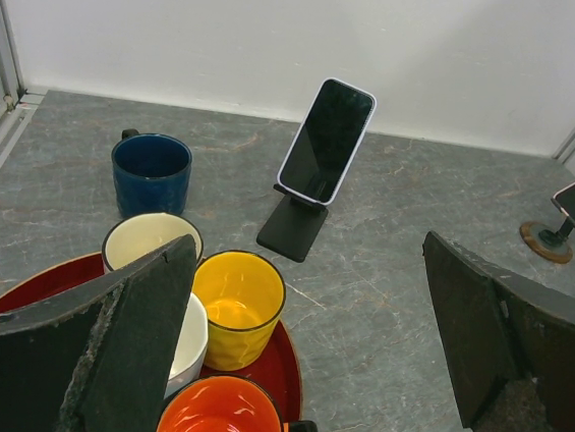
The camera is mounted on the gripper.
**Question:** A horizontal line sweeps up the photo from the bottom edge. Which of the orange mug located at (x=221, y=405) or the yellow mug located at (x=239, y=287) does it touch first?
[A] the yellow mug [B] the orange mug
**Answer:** [B]

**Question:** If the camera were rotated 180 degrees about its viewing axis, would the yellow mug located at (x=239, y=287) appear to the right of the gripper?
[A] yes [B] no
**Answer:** [A]

